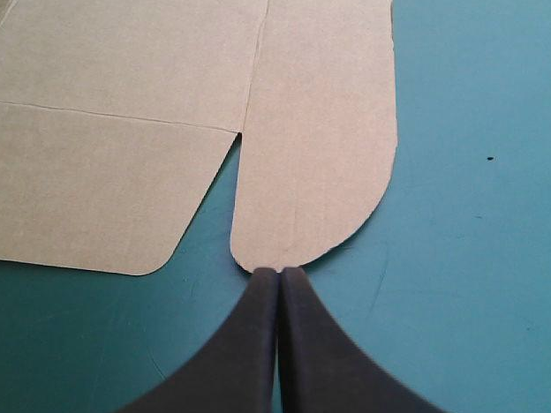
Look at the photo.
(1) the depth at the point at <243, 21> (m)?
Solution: 0.273 metres
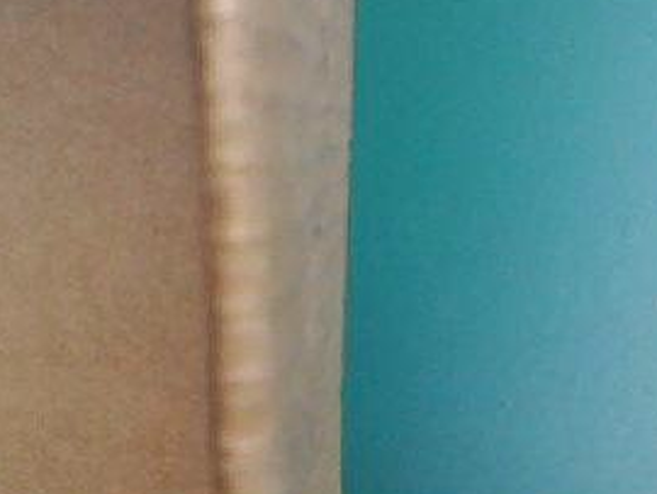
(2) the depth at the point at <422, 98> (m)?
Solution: 0.468 metres
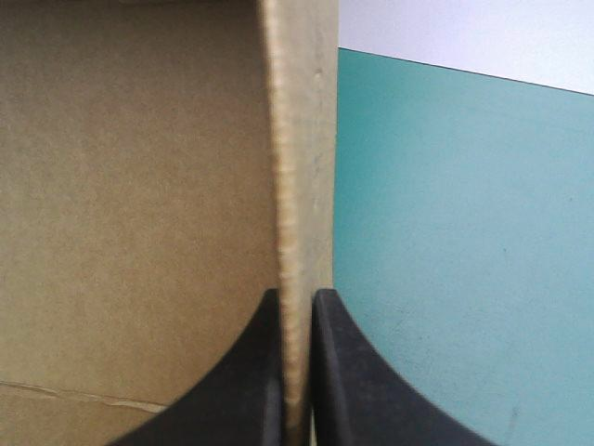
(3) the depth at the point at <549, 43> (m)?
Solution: 0.539 metres
